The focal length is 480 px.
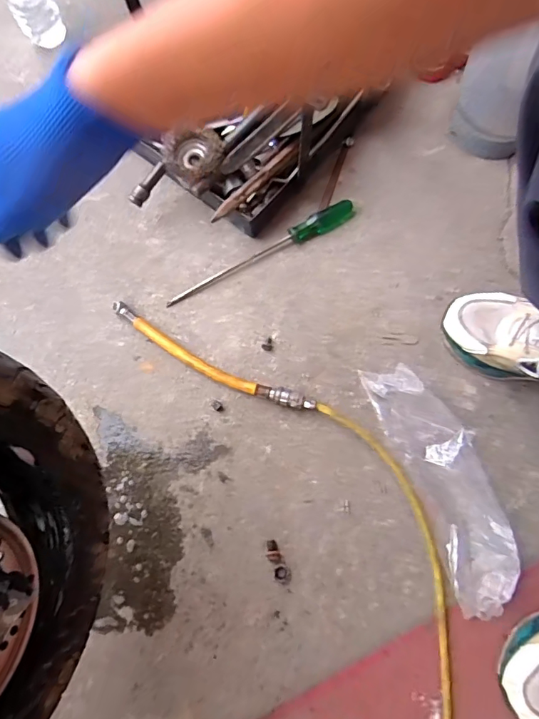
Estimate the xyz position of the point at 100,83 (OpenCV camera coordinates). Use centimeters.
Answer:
(-8.3, -13.6, 23.5)

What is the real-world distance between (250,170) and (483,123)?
1.018 feet

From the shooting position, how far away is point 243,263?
0.679 meters

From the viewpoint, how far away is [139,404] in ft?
2.033

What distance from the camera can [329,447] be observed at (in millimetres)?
592

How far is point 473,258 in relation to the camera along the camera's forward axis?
2.121ft

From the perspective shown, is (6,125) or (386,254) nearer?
(6,125)

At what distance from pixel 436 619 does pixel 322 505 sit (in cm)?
16.8

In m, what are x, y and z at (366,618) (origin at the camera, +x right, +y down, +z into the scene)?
(0.107, 0.286, 0.530)

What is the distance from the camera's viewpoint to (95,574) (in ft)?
1.468

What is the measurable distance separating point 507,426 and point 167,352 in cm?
43.9

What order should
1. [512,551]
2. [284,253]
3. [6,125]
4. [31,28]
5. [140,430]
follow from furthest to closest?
[31,28] > [284,253] > [140,430] > [512,551] > [6,125]

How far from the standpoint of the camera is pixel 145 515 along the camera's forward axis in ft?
1.900

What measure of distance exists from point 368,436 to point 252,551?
19.3 centimetres

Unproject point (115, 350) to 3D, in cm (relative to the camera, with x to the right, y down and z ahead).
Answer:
(-20.8, -1.2, 64.4)

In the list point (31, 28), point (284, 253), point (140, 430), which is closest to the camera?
point (140, 430)

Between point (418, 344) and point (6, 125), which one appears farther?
point (418, 344)

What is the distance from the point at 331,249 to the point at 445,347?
0.206m

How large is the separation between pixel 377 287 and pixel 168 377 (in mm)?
307

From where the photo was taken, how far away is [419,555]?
1.780 ft

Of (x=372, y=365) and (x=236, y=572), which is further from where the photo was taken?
(x=372, y=365)

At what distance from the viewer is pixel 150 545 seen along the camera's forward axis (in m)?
0.568

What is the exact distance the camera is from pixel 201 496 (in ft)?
1.913
